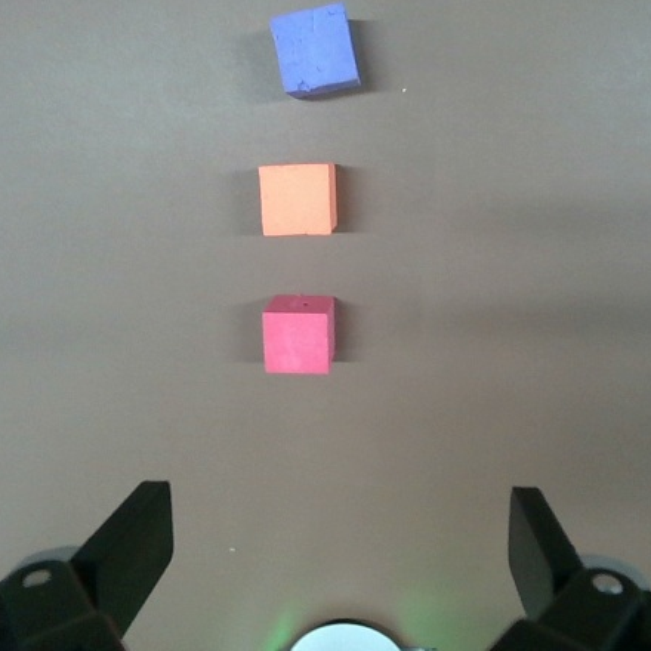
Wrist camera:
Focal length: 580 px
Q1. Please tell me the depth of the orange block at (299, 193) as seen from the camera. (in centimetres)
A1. 48.8 cm

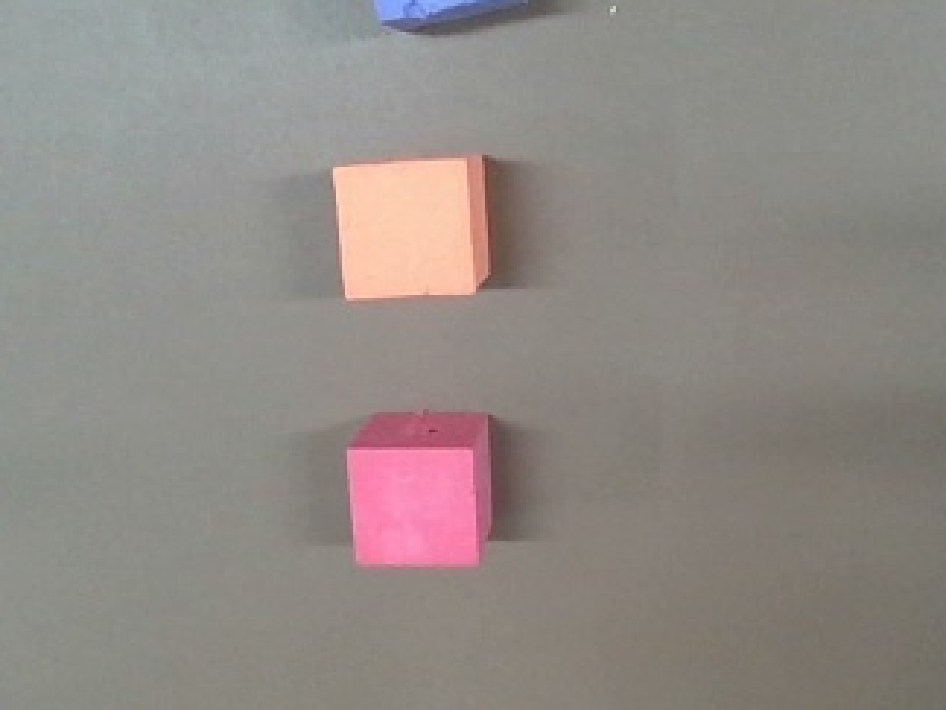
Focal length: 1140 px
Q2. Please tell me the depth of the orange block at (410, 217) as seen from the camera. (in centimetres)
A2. 49.5 cm

